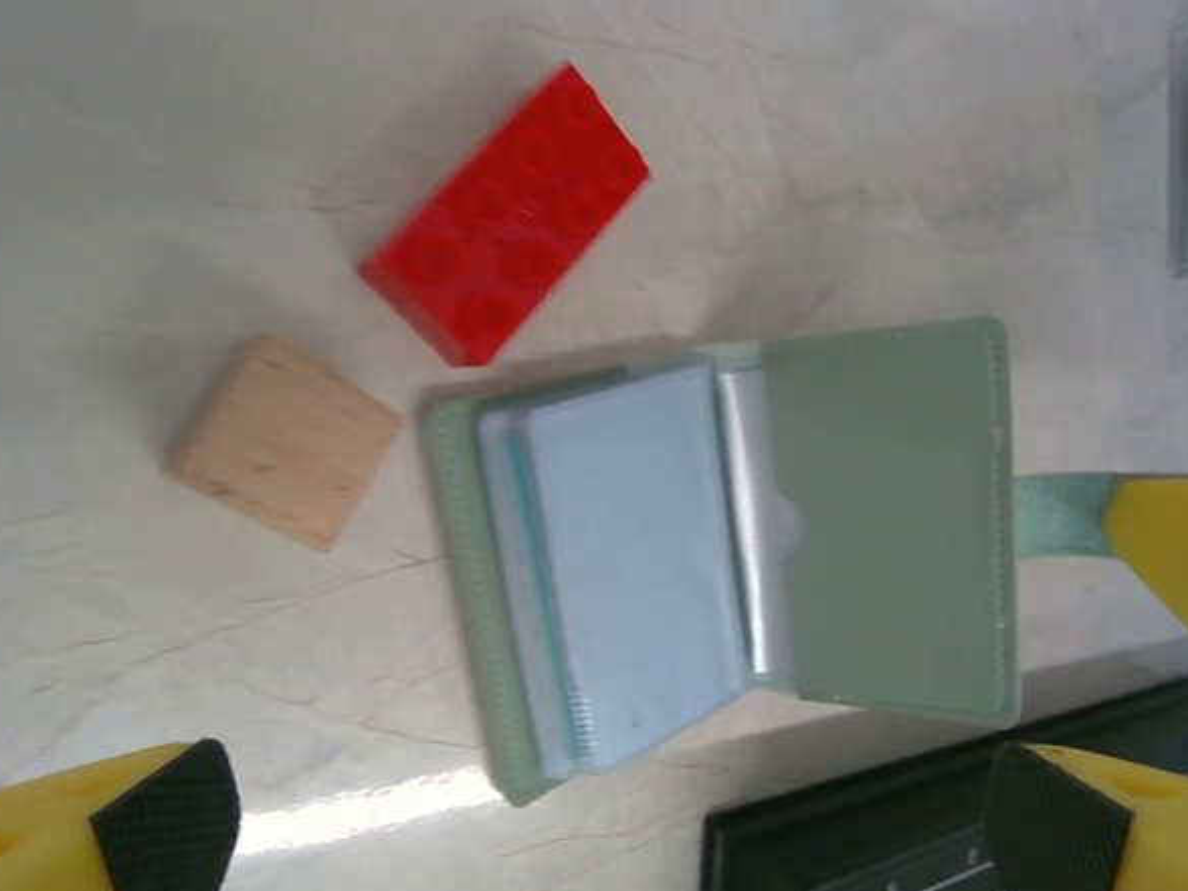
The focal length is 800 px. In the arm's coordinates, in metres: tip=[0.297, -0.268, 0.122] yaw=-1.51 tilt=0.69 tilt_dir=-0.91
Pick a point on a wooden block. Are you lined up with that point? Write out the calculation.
Wooden block: at (289, 443)
Spot straight below the gripper: (346, 614)
Error right in the picture ~ -0.018 m
Error up in the picture ~ 0.039 m
Picture right, in the arm's axes = (cos(yaw), sin(yaw)) = (cos(-1.51), sin(-1.51)) = (0.061, -0.998)
Picture up, in the arm's axes = (-sin(yaw), cos(yaw)) = (0.998, 0.061)
Move = error right * picture right + error up * picture up = -0.018 * (0.061, -0.998) + 0.039 * (0.998, 0.061) = (0.038, 0.020) m
New position = tip + move = (0.297, -0.268) + (0.038, 0.020) = (0.335, -0.248) m
Distance to move = sqrt(0.038**2 + 0.020**2) = 0.043 m
Lined up (within 0.02 m)? 0.043 >= 0.02, so no
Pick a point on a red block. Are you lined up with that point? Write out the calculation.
Red block: at (506, 227)
Spot straight below the gripper: (346, 614)
Error right in the picture ~ 0.029 m
Error up in the picture ~ 0.084 m
Picture right, in the arm's axes = (cos(yaw), sin(yaw)) = (cos(-1.51), sin(-1.51)) = (0.061, -0.998)
Picture up, in the arm's axes = (-sin(yaw), cos(yaw)) = (0.998, 0.061)
Move = error right * picture right + error up * picture up = 0.029 * (0.061, -0.998) + 0.084 * (0.998, 0.061) = (0.086, -0.024) m
New position = tip + move = (0.297, -0.268) + (0.086, -0.024) = (0.383, -0.292) m
Distance to move = sqrt(0.086**2 + (-0.024)**2) = 0.089 m
Lined up (within 0.02 m)? 0.089 >= 0.02, so no
